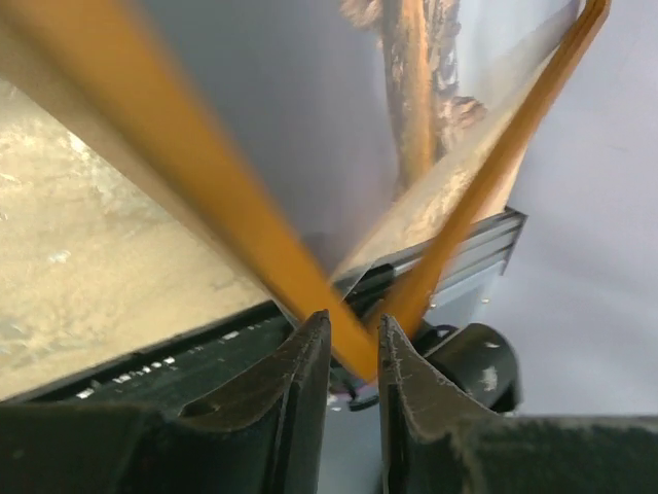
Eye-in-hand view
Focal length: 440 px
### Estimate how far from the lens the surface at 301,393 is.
Around 102 millimeters.

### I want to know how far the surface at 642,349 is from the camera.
Roughly 496 millimeters.

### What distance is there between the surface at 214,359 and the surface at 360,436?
Somewhere around 315 millimeters.

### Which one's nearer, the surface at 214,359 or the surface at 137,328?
The closer one is the surface at 137,328.

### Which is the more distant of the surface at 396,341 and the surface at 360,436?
The more distant is the surface at 360,436.

